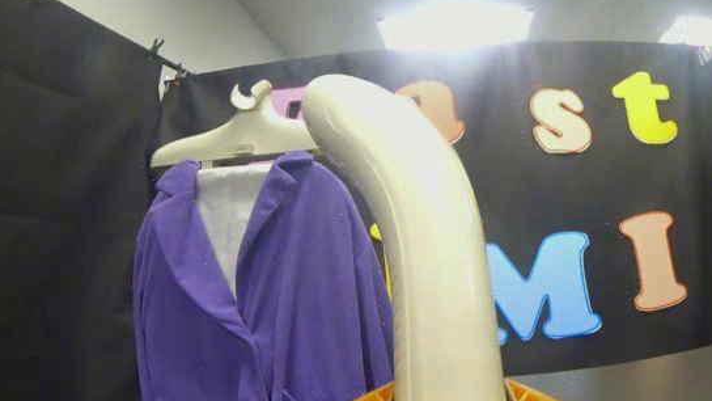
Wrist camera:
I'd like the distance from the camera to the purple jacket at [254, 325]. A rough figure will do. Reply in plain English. Somewhere near 513 mm.
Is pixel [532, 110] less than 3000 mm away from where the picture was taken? yep
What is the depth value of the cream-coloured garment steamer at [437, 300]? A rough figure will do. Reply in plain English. I'd estimate 117 mm.
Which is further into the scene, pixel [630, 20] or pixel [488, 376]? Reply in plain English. Pixel [630, 20] is the farther one.
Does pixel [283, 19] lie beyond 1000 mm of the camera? yep
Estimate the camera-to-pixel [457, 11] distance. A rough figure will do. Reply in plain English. Roughly 2924 mm.
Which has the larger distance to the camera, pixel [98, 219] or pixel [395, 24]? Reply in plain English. Pixel [395, 24] lies farther out.
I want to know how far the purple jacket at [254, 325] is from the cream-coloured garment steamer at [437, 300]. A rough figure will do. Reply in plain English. Around 450 mm.
